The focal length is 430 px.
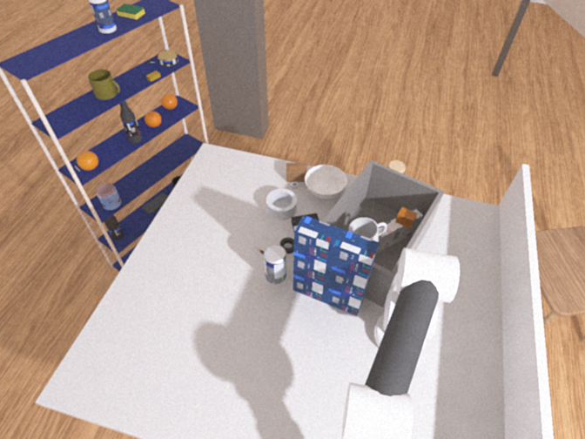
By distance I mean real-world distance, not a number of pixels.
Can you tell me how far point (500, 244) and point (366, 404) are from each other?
2.909 feet

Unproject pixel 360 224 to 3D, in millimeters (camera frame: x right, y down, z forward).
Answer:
(212, 15, 1319)

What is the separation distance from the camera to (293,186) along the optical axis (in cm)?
156.5

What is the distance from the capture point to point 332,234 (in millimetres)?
1069

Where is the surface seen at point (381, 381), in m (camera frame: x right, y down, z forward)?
(0.172, 0.313, 0.821)

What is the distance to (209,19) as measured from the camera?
256.8cm

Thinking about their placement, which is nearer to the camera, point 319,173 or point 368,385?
point 368,385

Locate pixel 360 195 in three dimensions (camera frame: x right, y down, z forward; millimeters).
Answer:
(237, -83, 1474)

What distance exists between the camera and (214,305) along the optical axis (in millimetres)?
1273

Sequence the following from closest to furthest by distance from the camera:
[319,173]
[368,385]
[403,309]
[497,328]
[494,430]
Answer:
[368,385] < [403,309] < [494,430] < [497,328] < [319,173]

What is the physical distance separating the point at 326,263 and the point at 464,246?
56.9 centimetres

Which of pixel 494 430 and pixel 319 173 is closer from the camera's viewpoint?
pixel 494 430

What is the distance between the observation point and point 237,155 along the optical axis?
5.538ft

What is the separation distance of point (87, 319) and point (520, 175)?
2115mm

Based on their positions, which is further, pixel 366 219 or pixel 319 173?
pixel 319 173

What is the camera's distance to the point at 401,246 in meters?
1.41

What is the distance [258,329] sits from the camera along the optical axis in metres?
1.23

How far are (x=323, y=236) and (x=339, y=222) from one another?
1.108 ft

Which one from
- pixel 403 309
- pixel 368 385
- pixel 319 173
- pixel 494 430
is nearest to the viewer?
pixel 368 385

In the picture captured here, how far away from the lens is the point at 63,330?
2.21 metres

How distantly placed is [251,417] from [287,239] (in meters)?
0.55

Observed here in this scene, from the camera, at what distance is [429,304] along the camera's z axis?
90.8 centimetres

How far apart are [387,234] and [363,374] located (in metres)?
0.43
